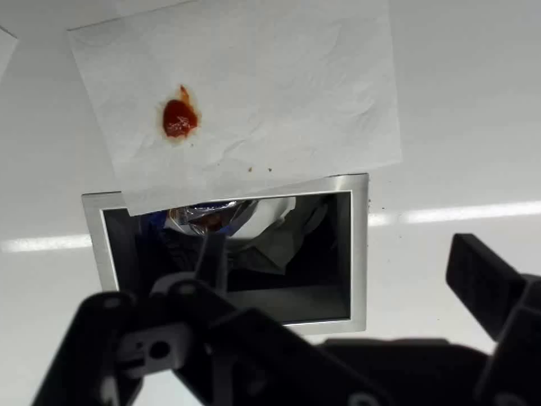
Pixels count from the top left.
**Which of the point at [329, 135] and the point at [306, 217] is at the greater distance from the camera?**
The point at [306, 217].

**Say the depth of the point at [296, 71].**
37.8 centimeters.

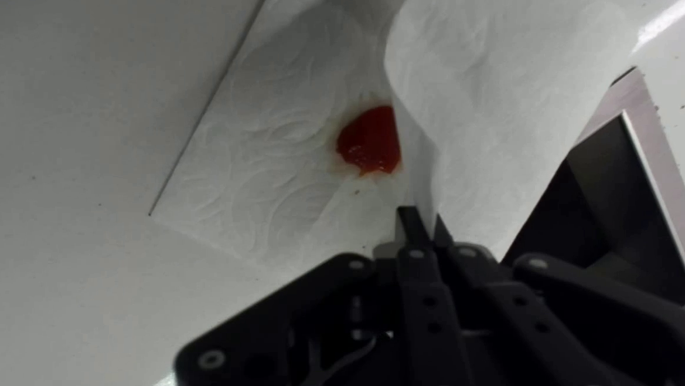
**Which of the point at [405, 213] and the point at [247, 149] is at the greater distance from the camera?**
The point at [247, 149].

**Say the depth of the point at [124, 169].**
19.3 centimeters.

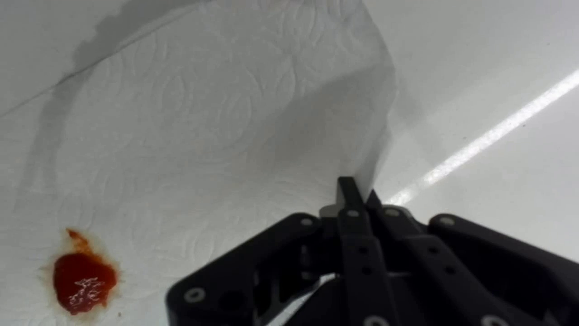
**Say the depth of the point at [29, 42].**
16.3 centimeters.

